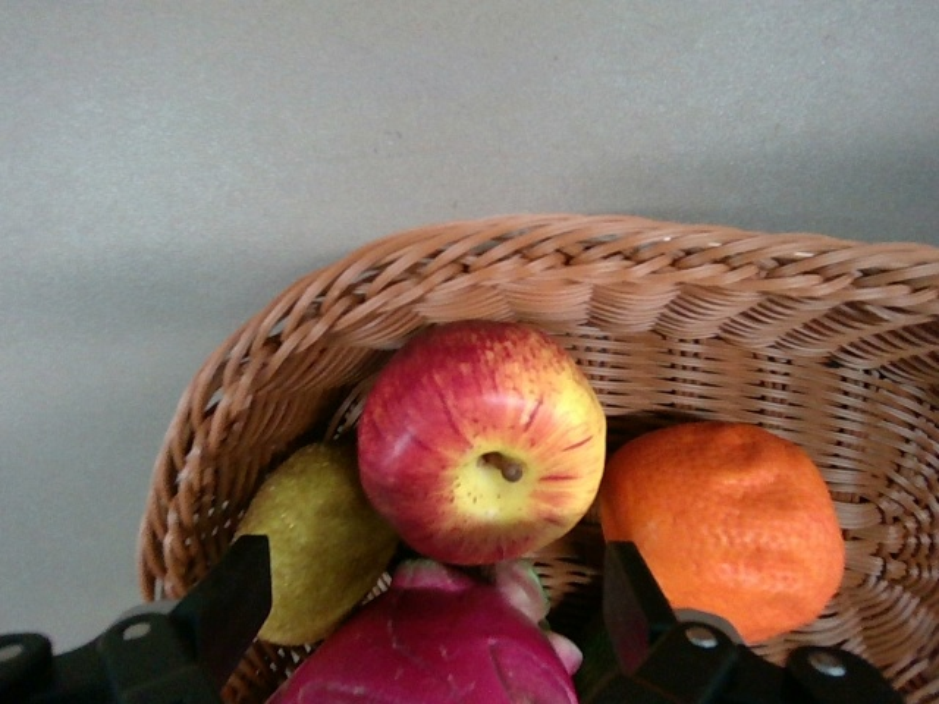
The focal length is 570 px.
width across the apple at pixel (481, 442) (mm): 68
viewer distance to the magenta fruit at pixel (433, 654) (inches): 6.4
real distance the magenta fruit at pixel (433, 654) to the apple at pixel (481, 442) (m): 0.068
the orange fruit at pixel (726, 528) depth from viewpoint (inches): 6.4
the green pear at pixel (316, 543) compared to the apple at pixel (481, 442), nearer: apple
